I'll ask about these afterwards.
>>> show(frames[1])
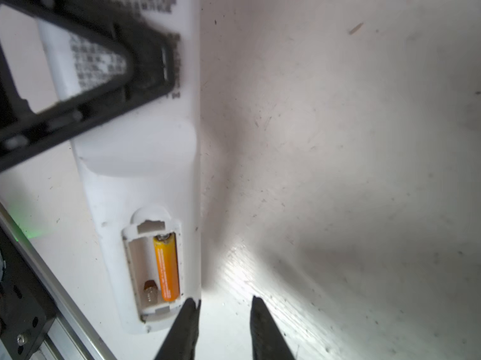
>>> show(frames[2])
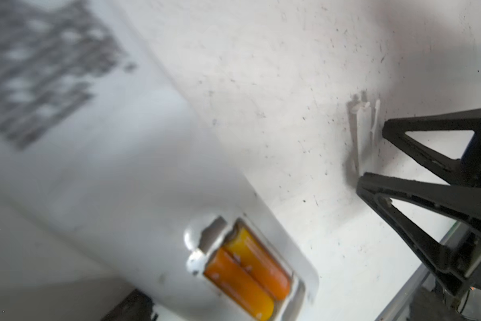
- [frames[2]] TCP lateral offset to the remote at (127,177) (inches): left: 1.6
